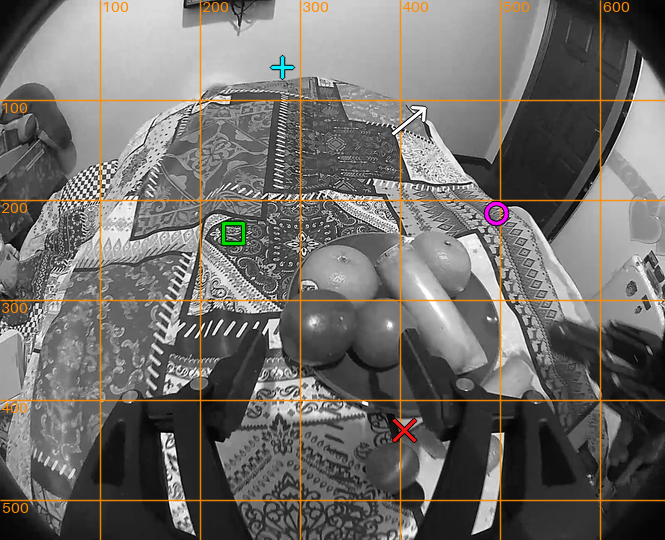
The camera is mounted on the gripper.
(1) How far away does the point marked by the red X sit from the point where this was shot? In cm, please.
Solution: 15.2
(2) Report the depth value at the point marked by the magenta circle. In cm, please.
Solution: 29.8
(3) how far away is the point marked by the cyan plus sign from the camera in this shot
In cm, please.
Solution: 93.4
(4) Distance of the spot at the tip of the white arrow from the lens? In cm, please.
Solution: 135.1
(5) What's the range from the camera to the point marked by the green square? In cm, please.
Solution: 25.1
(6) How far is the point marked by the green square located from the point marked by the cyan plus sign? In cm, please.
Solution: 116.2
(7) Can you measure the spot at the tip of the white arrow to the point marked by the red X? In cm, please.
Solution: 175.0
